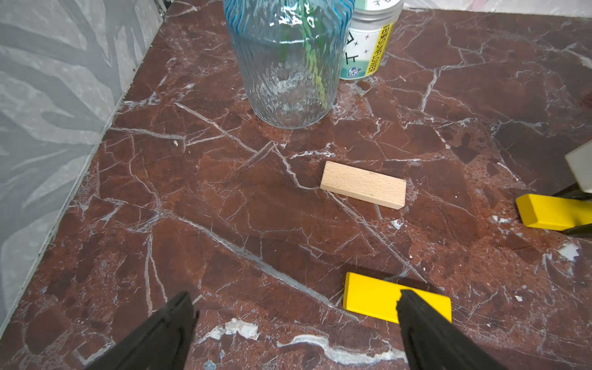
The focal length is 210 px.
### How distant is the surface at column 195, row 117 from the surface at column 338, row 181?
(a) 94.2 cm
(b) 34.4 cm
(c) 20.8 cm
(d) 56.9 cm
(c) 20.8 cm

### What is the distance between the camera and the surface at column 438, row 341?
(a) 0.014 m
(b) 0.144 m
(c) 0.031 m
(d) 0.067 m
(d) 0.067 m

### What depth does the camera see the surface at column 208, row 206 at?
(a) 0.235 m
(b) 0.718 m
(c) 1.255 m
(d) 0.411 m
(a) 0.235 m

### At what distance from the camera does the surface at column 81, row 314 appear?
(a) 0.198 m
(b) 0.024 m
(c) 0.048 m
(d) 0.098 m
(a) 0.198 m

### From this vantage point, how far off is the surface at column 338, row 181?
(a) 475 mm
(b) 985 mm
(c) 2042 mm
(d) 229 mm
(d) 229 mm

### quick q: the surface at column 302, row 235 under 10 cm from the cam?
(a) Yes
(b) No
(b) No

